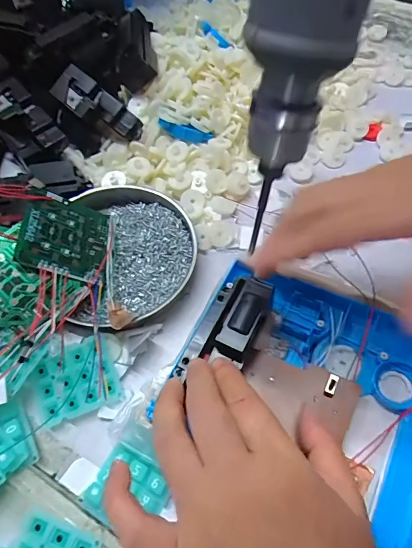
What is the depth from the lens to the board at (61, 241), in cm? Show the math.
Edges: (19, 228), (106, 250)
Real span across the line of sight ~ 7.2 cm
Span in the image = sqrt((106 - 19)**2 + (250 - 228)**2) = 90 px
Focal length ~ 390 px
Distance from the camera = focal length * real span / span in the image = 390 * 7.2 / 90 = 31.2 cm
